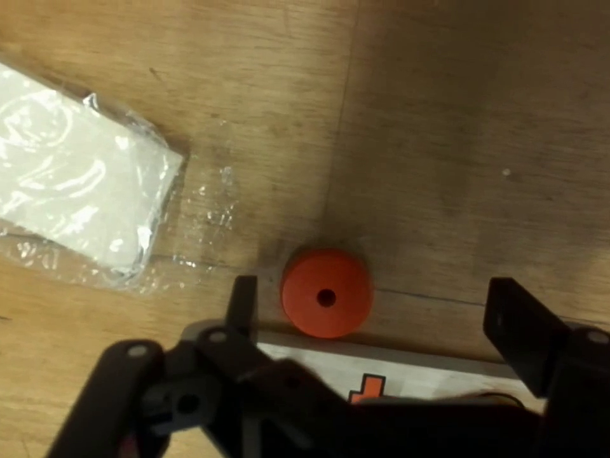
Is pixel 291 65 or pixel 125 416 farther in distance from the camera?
pixel 291 65

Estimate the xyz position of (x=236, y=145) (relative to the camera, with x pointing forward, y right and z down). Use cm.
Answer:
(18.0, -2.7, -3.2)

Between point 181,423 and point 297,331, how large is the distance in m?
0.090

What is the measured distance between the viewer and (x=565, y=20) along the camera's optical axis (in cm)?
16.6

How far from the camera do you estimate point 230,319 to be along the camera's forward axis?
128 millimetres

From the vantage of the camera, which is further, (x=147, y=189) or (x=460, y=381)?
(x=460, y=381)

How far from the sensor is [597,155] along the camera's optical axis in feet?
0.581

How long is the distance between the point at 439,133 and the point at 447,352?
9.1 cm

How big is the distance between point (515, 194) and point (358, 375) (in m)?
0.095

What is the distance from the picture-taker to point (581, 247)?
0.186 m

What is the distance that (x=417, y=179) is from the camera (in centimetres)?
18.1

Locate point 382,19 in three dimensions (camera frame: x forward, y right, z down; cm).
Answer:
(16.8, 2.7, -7.5)

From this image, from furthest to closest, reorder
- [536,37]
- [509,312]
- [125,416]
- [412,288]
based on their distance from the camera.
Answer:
[412,288] → [536,37] → [509,312] → [125,416]

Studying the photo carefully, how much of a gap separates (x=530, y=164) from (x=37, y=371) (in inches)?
8.90

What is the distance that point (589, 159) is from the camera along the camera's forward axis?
17.8cm

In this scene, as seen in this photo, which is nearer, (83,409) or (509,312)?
(83,409)

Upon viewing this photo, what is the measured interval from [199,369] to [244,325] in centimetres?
1.9

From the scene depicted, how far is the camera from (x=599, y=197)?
7.12 inches

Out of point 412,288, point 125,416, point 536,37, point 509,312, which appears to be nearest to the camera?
point 125,416

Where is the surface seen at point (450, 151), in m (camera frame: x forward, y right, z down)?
(0.178, 0.055, -0.029)

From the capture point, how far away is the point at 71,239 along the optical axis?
0.172 m

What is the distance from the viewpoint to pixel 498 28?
0.549 ft

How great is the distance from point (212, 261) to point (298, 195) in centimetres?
4.5
